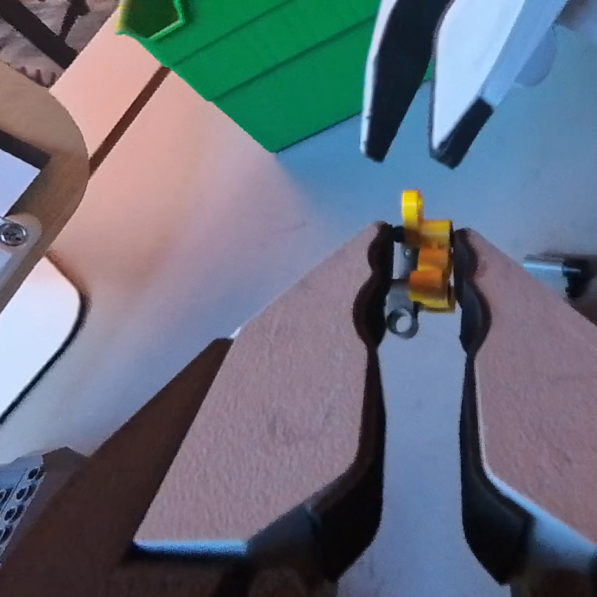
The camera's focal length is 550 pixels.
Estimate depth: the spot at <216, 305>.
That's 308 millimetres.

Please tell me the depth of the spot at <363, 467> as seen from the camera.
The camera is 74 millimetres from the spot at <363, 467>.

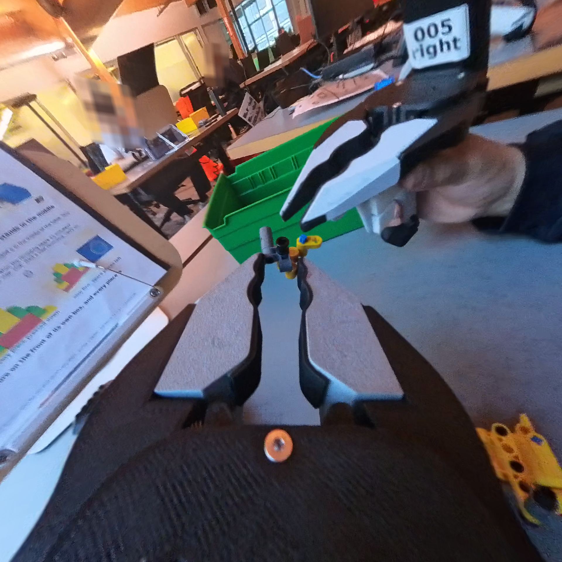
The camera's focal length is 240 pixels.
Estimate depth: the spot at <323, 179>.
That's 161 millimetres.

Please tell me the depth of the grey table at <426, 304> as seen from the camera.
The camera is 229 millimetres from the grey table at <426, 304>.

